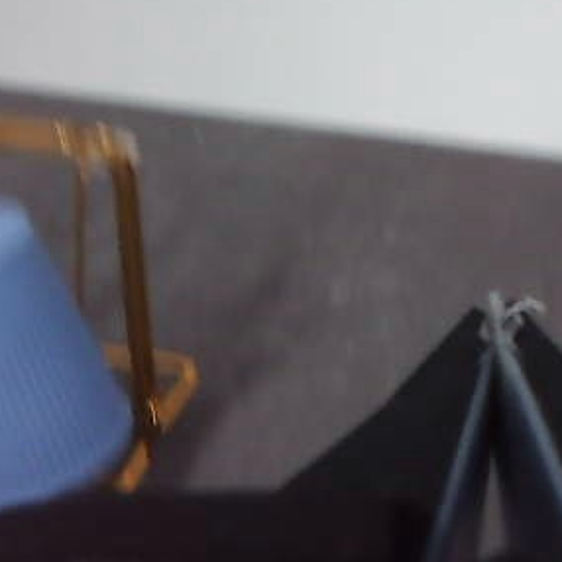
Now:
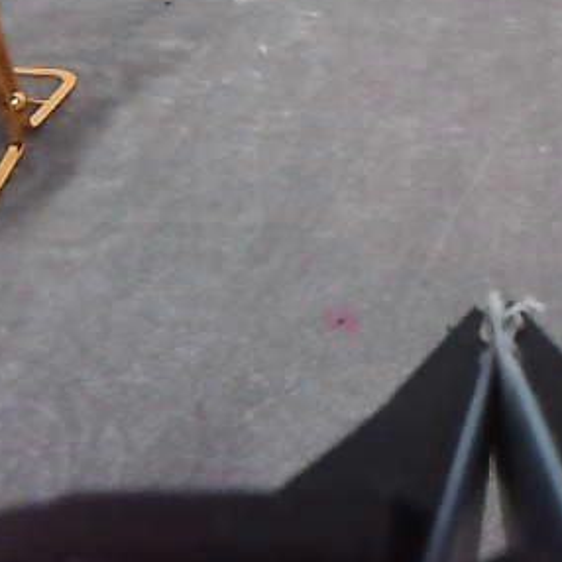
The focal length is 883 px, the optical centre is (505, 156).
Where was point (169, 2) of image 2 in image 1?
[278, 293]
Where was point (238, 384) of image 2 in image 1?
out of view
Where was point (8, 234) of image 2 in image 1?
hidden
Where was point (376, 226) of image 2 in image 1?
hidden
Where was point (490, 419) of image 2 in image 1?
on the gripper
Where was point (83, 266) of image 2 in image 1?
out of view
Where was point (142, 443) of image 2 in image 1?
out of view
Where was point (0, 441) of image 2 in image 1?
out of view
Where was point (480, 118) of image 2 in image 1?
hidden
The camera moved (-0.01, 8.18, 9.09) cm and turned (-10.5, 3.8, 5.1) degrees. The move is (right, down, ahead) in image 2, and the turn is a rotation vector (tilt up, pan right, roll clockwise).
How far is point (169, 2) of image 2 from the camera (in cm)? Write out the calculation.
Match in image 1: (278, 293)
Lens distortion: small
Corrected for the turn = (278, 293) rotated by (10.5, -3.8, -5.1) degrees = (224, 154)
Parallax in y = 154 - 2 = 152 px
Pixels from centre = 154 - 156 = -2 px
Depth = (focal length · move down - pixels from centre · move ahead) / parallax = (883 · 8.18 - (-2) · 9.09) / 152 = (7222.94 - (-18.18)) / 152 = 7241.12 / 152 = 47.6 cm
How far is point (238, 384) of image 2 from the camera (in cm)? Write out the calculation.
Match in image 1: out of view, so can't triangulate
Depth by eye ≈ 26.7 cm
